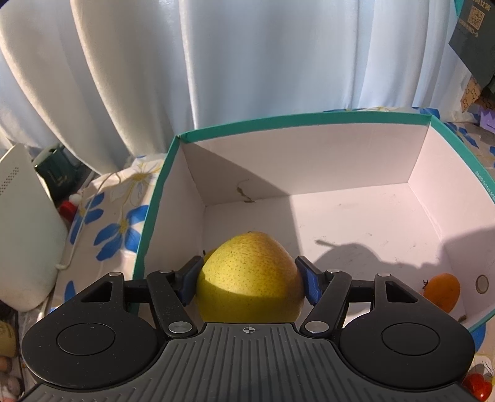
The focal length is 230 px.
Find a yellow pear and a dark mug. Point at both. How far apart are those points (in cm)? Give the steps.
Yellow pear: pixel (247, 278), depth ~ 10.1 cm
Dark mug: pixel (54, 170), depth ~ 32.5 cm
Gap in the image plane ~ 38.5 cm
Depth gap = 32.5 - 10.1 = 22.4 cm
Total distance = sqrt(gap in the image plane**2 + depth gap**2) = sqrt(38.5**2 + 22.4**2) = 44.5 cm
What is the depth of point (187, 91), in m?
0.339
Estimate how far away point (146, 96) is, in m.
0.318
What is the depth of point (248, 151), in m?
0.227
